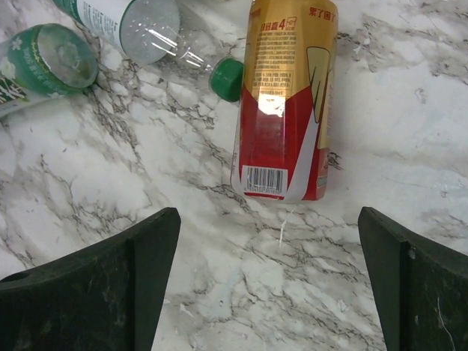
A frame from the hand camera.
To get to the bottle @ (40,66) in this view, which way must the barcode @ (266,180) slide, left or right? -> left
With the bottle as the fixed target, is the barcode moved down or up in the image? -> up
